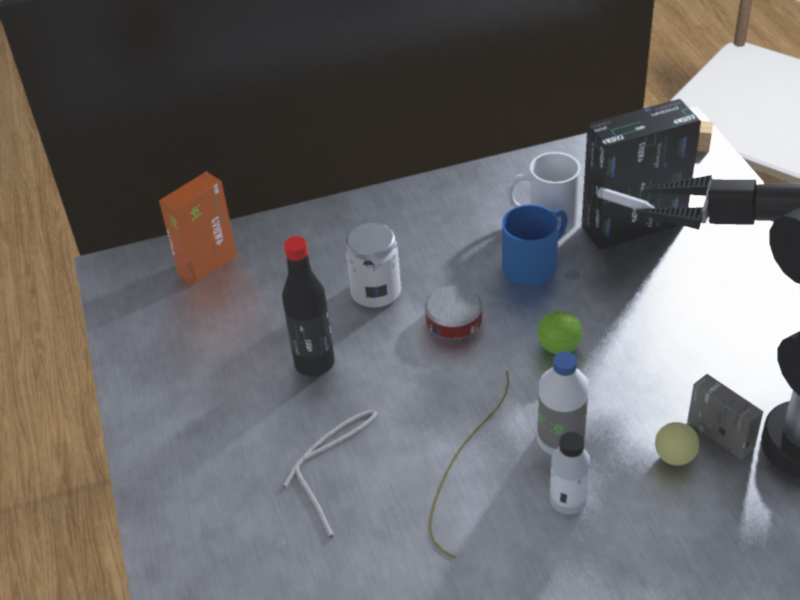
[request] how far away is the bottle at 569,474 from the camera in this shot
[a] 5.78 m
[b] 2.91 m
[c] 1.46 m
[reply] c
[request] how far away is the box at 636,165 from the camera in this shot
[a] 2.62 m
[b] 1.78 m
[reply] b
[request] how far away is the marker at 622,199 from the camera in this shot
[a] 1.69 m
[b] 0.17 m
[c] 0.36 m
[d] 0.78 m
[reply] a
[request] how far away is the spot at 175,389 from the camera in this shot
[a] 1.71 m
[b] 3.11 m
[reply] a
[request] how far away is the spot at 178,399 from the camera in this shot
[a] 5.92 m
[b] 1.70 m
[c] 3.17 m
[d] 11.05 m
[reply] b
